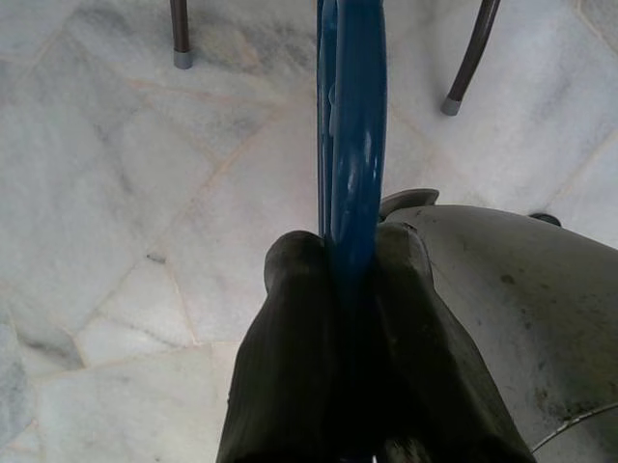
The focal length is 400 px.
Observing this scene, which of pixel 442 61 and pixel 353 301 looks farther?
pixel 442 61

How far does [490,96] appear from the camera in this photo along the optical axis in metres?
0.572

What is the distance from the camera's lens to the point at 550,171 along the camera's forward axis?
1.922ft

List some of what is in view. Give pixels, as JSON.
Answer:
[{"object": "blue plastic hanger", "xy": [352, 117]}]

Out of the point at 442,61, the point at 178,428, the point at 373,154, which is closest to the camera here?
the point at 373,154

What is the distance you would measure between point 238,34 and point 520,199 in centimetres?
48.7

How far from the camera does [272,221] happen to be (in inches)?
23.85

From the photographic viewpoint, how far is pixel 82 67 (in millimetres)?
582

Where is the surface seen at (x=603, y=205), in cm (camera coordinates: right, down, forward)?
(44.3, -4.0, 59.3)

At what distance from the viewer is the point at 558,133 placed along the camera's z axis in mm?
578

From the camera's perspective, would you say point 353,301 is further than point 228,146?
No

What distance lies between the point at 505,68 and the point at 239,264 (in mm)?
493

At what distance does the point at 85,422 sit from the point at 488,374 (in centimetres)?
79.4

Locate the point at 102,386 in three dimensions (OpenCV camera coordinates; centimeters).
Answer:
(-35.1, 26.0, 65.8)

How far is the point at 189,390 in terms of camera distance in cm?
65.5

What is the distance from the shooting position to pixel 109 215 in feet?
2.009

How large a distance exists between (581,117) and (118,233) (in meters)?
0.724

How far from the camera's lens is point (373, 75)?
0.227 feet
